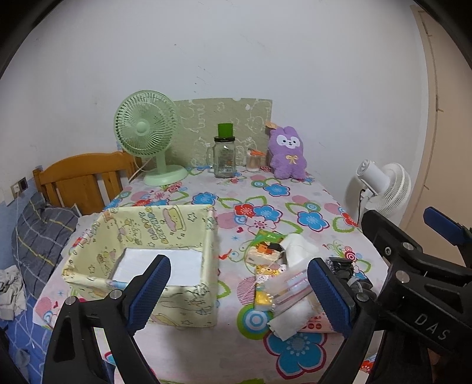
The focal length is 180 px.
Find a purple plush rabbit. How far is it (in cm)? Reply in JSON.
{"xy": [288, 154], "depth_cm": 60.7}
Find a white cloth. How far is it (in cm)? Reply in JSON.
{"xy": [291, 320], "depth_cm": 18.2}
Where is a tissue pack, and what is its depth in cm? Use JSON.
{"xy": [262, 251], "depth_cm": 29.0}
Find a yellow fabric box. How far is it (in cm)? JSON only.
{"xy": [153, 233], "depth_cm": 28.5}
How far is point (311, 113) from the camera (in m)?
0.645
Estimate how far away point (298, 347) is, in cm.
16.8
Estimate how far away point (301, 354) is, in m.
0.159
